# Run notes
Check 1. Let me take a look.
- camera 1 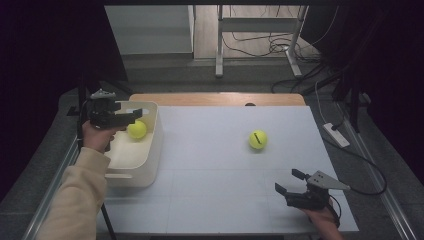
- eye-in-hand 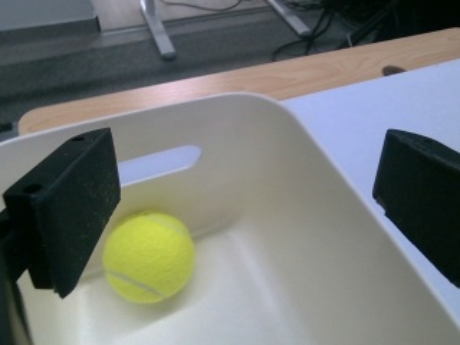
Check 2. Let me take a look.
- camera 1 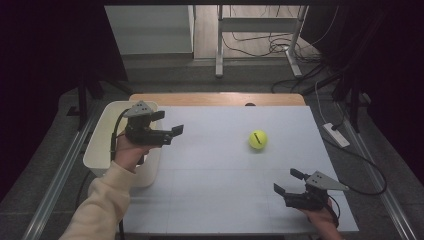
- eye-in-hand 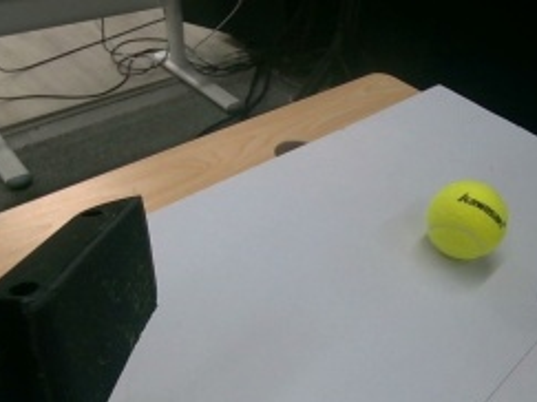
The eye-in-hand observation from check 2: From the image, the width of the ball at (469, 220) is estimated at 6 cm.
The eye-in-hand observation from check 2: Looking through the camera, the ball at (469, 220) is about 38 cm away.
